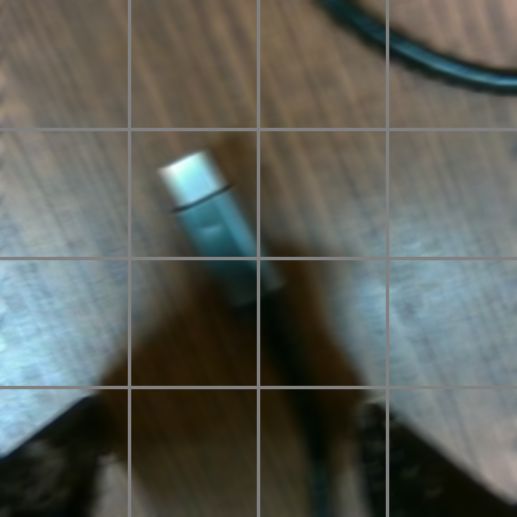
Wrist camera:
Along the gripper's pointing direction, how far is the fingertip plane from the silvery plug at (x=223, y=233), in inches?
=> 0.3in
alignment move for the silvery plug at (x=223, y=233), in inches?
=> left: 0.1in and up: 1.5in
